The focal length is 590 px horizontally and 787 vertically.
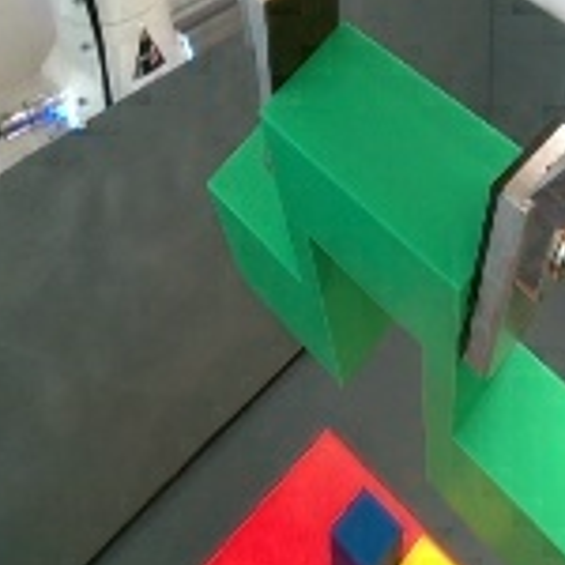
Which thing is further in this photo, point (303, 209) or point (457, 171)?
point (303, 209)

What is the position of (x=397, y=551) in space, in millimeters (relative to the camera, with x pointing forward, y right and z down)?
(322, 65, 115)

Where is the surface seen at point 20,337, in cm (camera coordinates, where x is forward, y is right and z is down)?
(43.1, -18.1, 3.0)

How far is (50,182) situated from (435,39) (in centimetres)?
39.6

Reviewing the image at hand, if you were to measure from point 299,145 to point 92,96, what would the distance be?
0.53 m

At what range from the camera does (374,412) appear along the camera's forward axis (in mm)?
493

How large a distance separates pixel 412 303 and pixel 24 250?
1.193ft

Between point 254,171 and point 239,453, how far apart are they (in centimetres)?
28.7

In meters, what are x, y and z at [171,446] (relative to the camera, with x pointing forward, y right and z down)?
(0.470, -0.086, 0.097)

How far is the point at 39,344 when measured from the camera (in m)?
0.44

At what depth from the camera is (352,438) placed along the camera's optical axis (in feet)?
1.57

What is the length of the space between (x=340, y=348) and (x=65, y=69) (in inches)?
20.37

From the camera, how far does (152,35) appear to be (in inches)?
24.20

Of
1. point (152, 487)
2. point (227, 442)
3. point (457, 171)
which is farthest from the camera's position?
point (227, 442)

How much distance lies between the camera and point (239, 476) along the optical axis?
18.50 inches

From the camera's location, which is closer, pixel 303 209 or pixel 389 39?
pixel 303 209

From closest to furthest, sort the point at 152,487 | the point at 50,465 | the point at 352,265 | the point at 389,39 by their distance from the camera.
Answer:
the point at 352,265
the point at 50,465
the point at 152,487
the point at 389,39

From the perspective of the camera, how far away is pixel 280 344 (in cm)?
52.1

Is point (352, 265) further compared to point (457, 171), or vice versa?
point (352, 265)

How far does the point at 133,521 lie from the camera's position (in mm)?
457

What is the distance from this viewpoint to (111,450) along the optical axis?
449 millimetres

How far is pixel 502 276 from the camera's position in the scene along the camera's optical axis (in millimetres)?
115

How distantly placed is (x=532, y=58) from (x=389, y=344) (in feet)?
1.03
